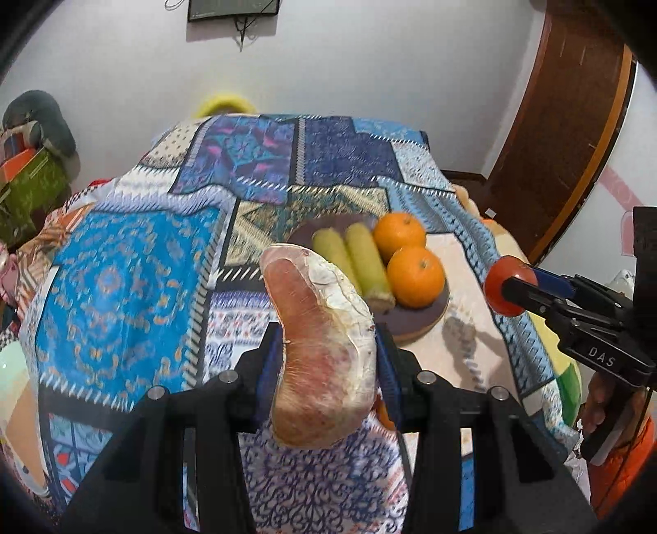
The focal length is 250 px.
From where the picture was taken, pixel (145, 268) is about 8.3 inches away.
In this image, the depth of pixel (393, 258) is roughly 9.9 inches.
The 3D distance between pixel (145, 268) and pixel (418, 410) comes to 10.5 inches.
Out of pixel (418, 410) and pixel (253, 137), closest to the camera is pixel (418, 410).
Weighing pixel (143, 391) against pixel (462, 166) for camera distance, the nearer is pixel (143, 391).
